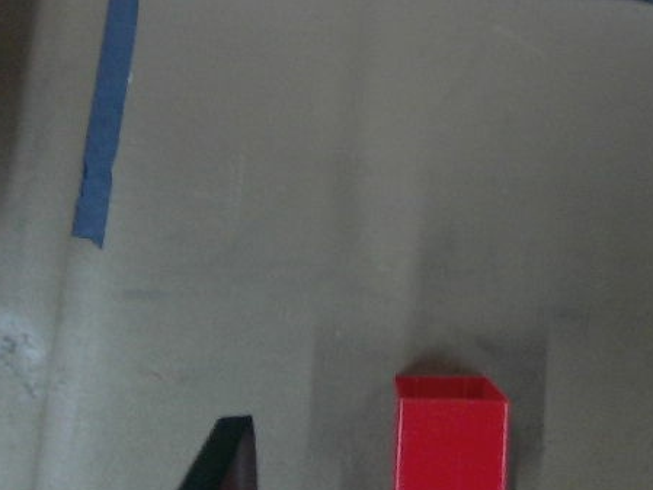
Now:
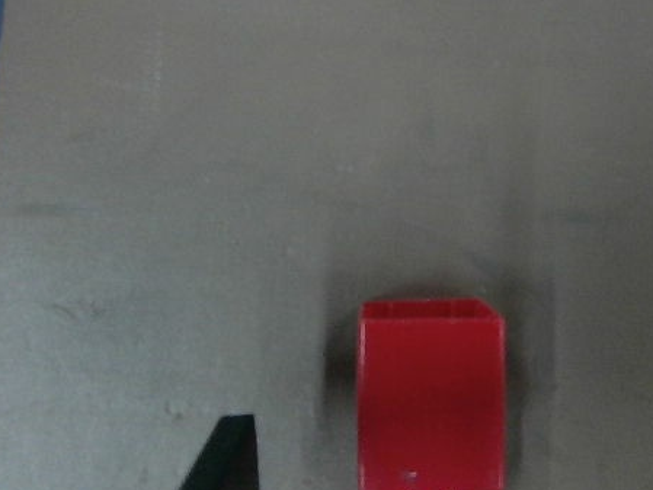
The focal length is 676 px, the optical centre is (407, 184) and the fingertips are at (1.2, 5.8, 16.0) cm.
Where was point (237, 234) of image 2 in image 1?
[296, 319]
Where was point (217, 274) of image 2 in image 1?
[279, 350]
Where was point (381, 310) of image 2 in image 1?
[409, 384]
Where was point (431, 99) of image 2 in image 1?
[453, 216]
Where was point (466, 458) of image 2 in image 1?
out of view
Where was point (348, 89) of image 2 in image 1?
[388, 205]
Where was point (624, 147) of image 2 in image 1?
[603, 259]
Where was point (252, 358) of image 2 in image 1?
[304, 418]
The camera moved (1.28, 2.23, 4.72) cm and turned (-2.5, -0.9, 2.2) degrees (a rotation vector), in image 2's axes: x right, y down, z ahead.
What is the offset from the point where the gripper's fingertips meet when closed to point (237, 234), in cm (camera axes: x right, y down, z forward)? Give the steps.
Same point in image 1: (296, 319)
Lens distortion: small
With the camera's turn undone = (296, 319) rotated by (2.5, 0.9, -2.2) degrees = (312, 292)
Shift in x = 312 - 237 = 75 px
Pixels from centre = 312 - 407 = -95 px
Depth = (focal length × move right - pixels from centre × move ahead) / shift = (676 × 1.28 - (-95) × 4.72) / 75 = (865.28 - (-448.4)) / 75 = 1313.68 / 75 = 17.5 cm
Right of the camera = (x - centre x) × depth / focal length = (237 - 407) × 17.5 / 676 = -4.4 cm
Down from the camera = (y - centre y) × depth / focal length = (234 - 184) × 17.5 / 676 = 1.3 cm
From the fingertips = (right, down, depth) - fingertips = (-4.4, 1.3, 17.5) - (1.2, 5.8, 16.0) = (-5.6, -4.5, 1.5) cm
Between the fingers? no
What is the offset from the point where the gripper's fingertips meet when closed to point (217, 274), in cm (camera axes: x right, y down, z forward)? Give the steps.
Same point in image 1: (279, 350)
Lens distortion: small
With the camera's turn undone = (279, 350) rotated by (2.5, 0.9, -2.2) degrees = (297, 323)
Shift in x = 297 - 217 = 80 px
Pixels from centre = 297 - 407 = -110 px
Depth = (focal length × move right - pixels from centre × move ahead) / shift = (676 × 1.28 - (-110) × 4.72) / 80 = (865.28 - (-519.2)) / 80 = 1384.48 / 80 = 17.3 cm
Right of the camera = (x - centre x) × depth / focal length = (217 - 407) × 17.3 / 676 = -4.9 cm
Down from the camera = (y - centre y) × depth / focal length = (274 - 184) × 17.3 / 676 = 2.3 cm
From the fingertips = (right, down, depth) - fingertips = (-4.9, 2.3, 17.3) - (1.2, 5.8, 16.0) = (-6.1, -3.5, 1.3) cm
Between the fingers? no
